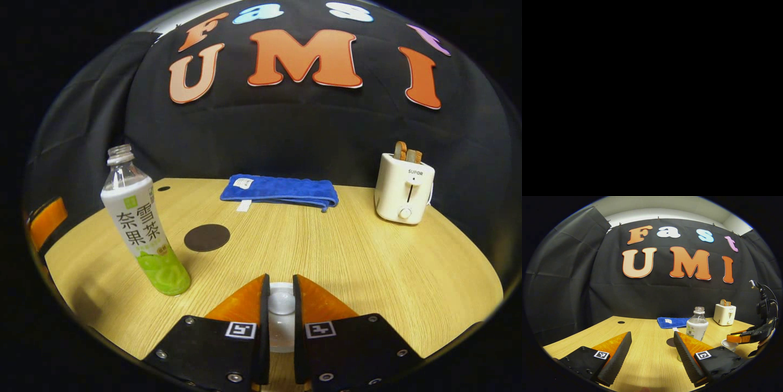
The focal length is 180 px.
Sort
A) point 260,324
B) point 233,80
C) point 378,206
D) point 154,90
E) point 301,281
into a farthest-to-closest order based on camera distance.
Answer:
point 154,90
point 233,80
point 378,206
point 301,281
point 260,324

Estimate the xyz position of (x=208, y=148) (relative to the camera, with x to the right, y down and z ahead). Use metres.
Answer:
(-0.214, -0.216, 0.666)

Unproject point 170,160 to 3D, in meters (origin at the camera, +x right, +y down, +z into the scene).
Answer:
(-0.440, -0.191, 0.744)

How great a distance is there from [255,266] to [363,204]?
393 mm

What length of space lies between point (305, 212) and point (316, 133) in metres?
0.31

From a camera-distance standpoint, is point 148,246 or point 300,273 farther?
point 300,273

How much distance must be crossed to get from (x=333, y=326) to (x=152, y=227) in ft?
0.53

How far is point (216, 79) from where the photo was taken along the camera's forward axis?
501 mm

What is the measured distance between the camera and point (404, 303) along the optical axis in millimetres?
129

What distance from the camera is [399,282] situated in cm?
17.0

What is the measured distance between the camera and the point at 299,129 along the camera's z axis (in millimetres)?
542

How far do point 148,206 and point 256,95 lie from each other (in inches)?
22.13

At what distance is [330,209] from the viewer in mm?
450

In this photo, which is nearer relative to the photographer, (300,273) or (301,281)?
(301,281)

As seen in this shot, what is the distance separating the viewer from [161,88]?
1.766ft

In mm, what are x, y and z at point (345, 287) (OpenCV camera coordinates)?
(114, 146, 190)

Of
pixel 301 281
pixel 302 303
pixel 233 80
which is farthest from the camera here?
pixel 233 80

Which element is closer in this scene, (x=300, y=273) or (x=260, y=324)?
(x=260, y=324)

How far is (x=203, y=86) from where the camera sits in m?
0.52

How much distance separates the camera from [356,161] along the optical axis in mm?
537

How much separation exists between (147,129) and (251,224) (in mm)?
766

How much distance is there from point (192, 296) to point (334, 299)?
0.615 ft

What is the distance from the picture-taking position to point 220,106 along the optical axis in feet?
1.83
